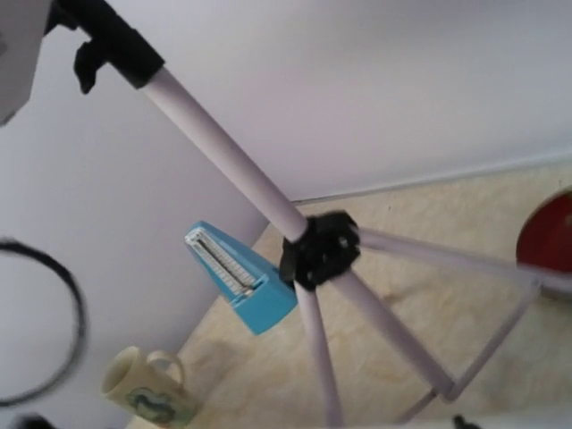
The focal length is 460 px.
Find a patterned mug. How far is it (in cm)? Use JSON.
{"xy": [147, 390], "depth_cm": 65.4}
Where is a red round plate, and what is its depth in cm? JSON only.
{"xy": [550, 237], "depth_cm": 47.5}
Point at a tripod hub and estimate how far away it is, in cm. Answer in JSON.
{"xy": [322, 250], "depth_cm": 29.7}
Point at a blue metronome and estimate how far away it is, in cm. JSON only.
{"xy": [241, 281], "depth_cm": 73.1}
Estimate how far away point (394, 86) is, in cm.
65.4
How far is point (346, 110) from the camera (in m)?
0.75
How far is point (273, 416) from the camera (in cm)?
58.6
